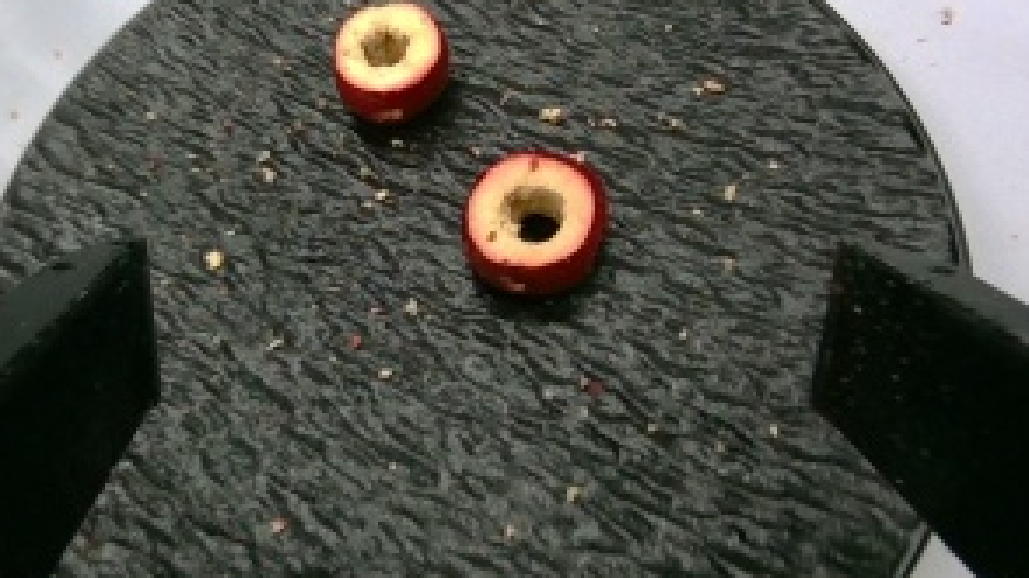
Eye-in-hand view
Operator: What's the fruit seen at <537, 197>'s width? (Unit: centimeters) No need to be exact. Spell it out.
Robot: Three centimetres.
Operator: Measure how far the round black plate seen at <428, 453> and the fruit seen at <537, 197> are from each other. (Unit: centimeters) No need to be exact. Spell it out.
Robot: Six centimetres.
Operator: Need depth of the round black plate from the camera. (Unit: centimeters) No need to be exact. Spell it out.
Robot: Fifteen centimetres.
